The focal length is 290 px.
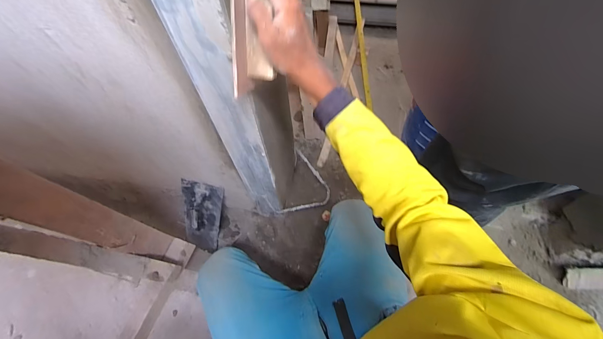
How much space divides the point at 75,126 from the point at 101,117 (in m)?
0.10

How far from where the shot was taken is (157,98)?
1.592 ft

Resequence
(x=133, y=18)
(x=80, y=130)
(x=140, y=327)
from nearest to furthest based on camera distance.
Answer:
(x=133, y=18), (x=140, y=327), (x=80, y=130)

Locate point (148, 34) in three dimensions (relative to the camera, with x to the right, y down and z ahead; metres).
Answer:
(-0.197, -0.174, 0.372)

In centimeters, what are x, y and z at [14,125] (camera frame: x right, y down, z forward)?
(-63.4, -9.8, 63.9)

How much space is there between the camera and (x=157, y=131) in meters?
0.58

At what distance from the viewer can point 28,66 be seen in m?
0.47

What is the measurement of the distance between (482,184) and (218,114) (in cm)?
54.5

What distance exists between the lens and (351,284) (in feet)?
2.02

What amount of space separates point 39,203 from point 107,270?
206 millimetres

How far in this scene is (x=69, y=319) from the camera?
843 mm

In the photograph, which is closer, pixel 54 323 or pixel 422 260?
pixel 422 260

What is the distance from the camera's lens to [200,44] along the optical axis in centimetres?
33.9

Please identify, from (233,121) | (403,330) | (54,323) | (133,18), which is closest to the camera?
(403,330)

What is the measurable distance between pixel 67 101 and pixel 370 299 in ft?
2.33

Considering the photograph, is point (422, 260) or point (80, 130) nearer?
point (422, 260)

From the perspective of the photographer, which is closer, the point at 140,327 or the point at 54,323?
the point at 140,327

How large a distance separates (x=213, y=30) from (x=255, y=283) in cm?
49.5

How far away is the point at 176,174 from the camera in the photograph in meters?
0.79

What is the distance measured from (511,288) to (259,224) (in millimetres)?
777

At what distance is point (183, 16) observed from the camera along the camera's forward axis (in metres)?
0.31

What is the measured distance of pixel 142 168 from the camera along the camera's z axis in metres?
0.82

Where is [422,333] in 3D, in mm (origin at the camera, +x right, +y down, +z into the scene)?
(115, 156, 274)
